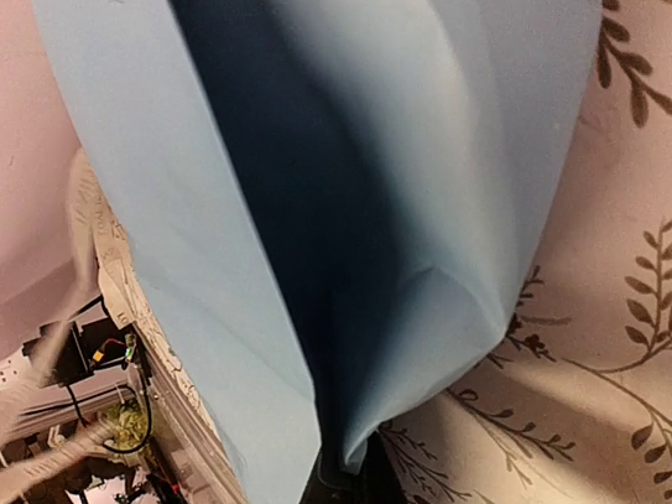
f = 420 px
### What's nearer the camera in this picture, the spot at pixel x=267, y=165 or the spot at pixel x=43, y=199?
The spot at pixel x=267, y=165

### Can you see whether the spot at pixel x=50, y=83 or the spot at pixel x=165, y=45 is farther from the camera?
The spot at pixel x=50, y=83

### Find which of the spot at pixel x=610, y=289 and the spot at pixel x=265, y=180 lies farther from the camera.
The spot at pixel x=265, y=180

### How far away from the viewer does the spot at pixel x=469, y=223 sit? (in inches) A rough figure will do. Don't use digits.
Three inches

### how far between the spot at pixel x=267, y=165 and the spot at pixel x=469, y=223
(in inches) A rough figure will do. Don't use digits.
Two inches

